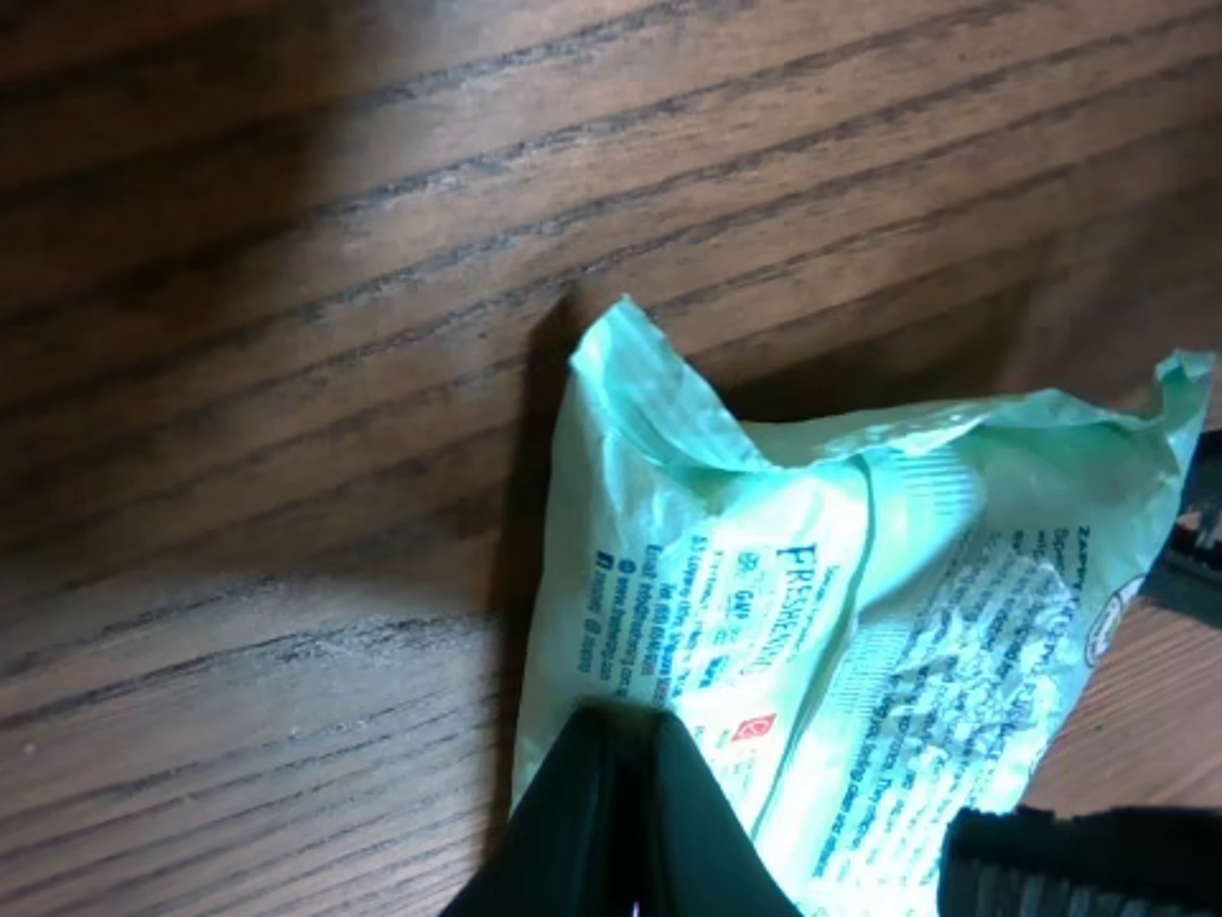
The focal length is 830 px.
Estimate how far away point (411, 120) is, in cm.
6.9
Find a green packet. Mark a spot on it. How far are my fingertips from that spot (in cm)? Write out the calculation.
Where the fingertips would meet: at (616, 753), depth ~ 9.5 cm
Green packet: at (838, 584), depth ~ 9.3 cm
Ahead = object depth - fingertip depth = 9.3 - 9.5 = -0.2 cm
Right of the fingertips ~ 2.5 cm
Down from the fingertips ~ -2.0 cm
Total distance = sqrt(ahead**2 + right**2 + down**2) = sqrt((-0.2)**2 + 2.5**2 + (-2.0)**2) = 3.2 cm
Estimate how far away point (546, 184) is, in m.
0.077
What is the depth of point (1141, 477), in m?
0.096
